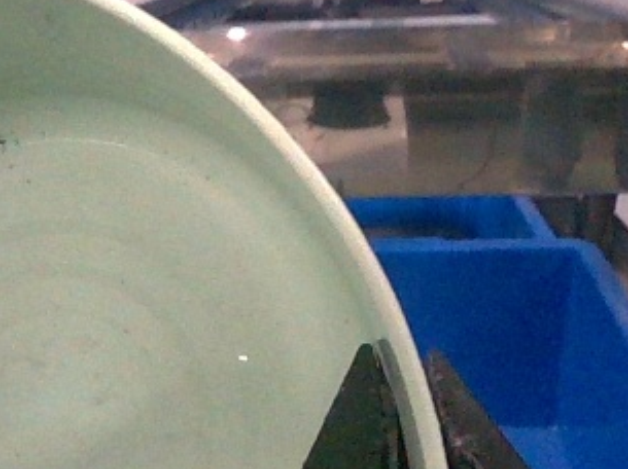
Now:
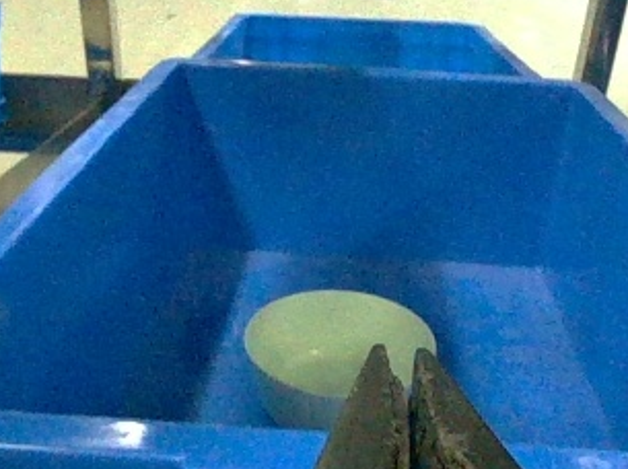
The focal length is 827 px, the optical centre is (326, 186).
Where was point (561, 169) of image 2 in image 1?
[573, 333]
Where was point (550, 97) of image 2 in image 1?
[549, 263]
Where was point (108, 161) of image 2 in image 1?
hidden
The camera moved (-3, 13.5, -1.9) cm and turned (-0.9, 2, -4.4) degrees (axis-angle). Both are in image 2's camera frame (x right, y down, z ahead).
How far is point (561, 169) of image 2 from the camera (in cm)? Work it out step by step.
Same point in image 1: (573, 333)
Lens distortion: small
Without the rotation = (573, 333) rotated by (0.9, -2, 4.4) degrees = (530, 335)
Shift in y = 335 - 169 = 166 px
Pixels from centre = 335 - 186 = 149 px
Depth = (focal length * move down - pixels from centre * move ahead) / shift = (827 * 13.5 - 149 * (-1.9)) / 166 = (11164.5 - (-283.1)) / 166 = 11447.6 / 166 = 69.0 cm
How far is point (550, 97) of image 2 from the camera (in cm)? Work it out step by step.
Same point in image 1: (549, 263)
Lens distortion: small
Without the rotation = (549, 263) rotated by (0.9, -2, 4.4) degrees = (512, 265)
Shift in y = 265 - 97 = 168 px
Pixels from centre = 265 - 186 = 79 px
Depth = (focal length * move down - pixels from centre * move ahead) / shift = (827 * 13.5 - 79 * (-1.9)) / 168 = (11164.5 - (-150.1)) / 168 = 11314.6 / 168 = 67.3 cm
